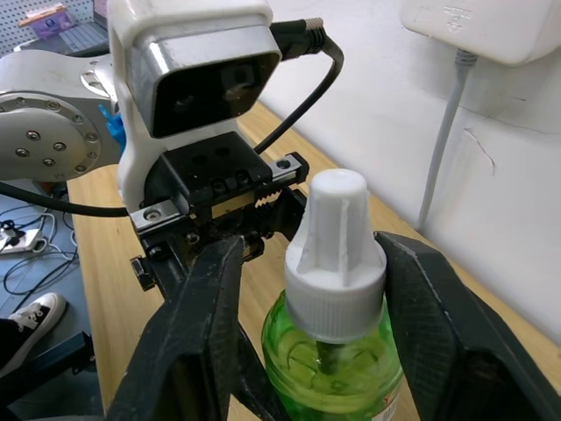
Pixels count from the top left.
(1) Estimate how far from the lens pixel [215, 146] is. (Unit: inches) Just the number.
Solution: 5.6
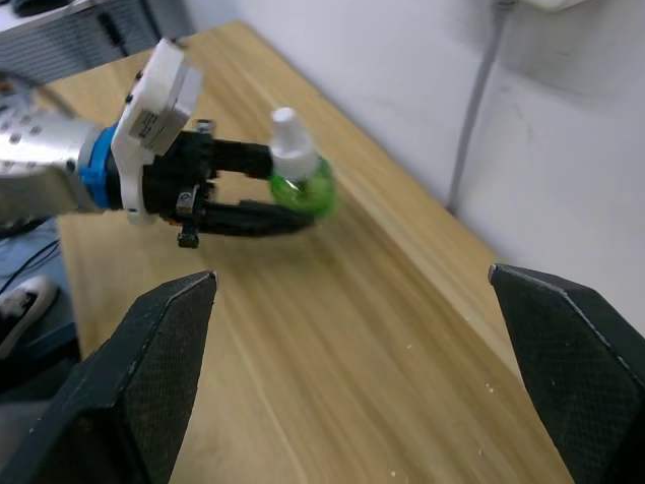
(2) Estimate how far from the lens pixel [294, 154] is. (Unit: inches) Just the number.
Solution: 9.8
